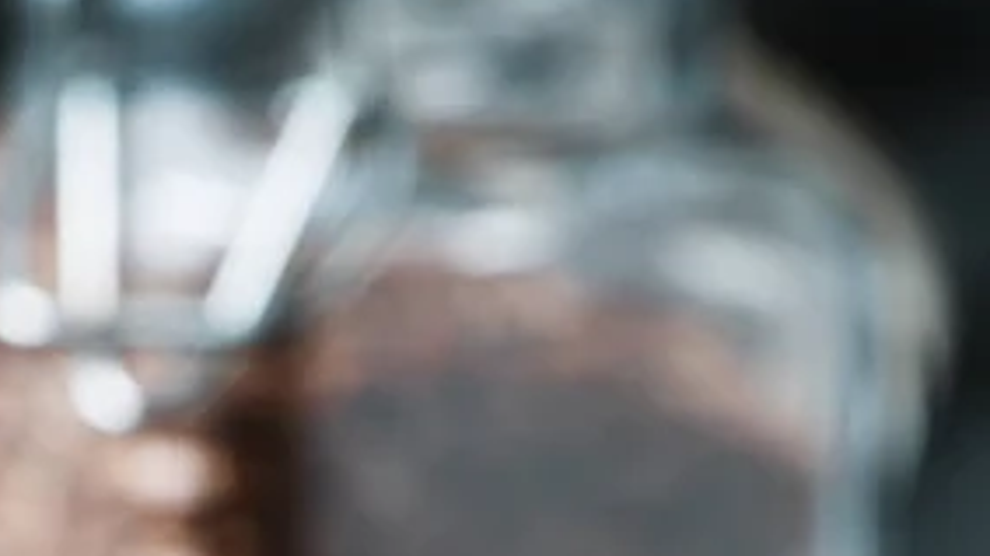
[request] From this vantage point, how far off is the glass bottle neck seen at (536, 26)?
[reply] 66.8 cm
